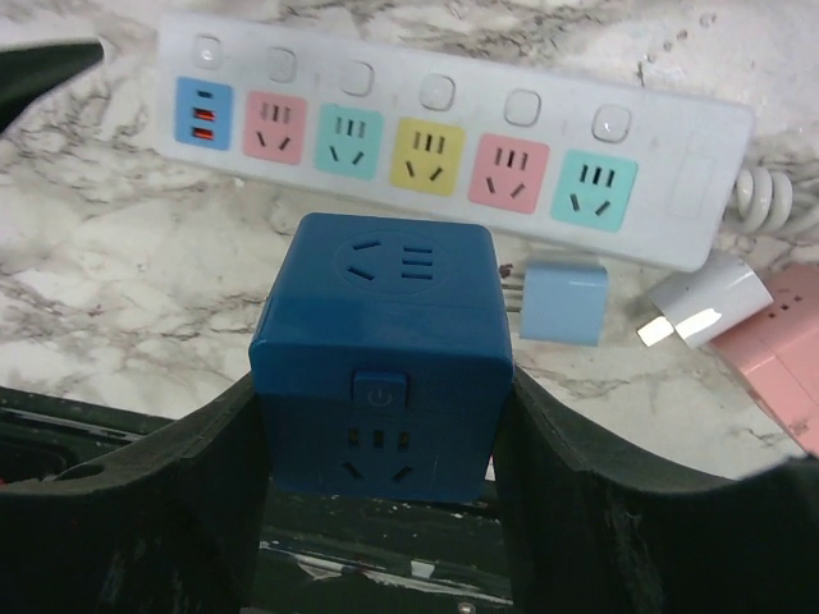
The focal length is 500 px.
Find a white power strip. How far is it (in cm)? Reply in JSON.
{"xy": [609, 169], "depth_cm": 23.7}
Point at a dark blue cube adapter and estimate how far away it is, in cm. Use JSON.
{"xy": [381, 365], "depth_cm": 11.3}
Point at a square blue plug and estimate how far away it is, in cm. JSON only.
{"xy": [564, 293], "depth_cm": 26.1}
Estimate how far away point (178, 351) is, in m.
0.354
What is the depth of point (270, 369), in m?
0.114
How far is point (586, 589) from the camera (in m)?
0.075
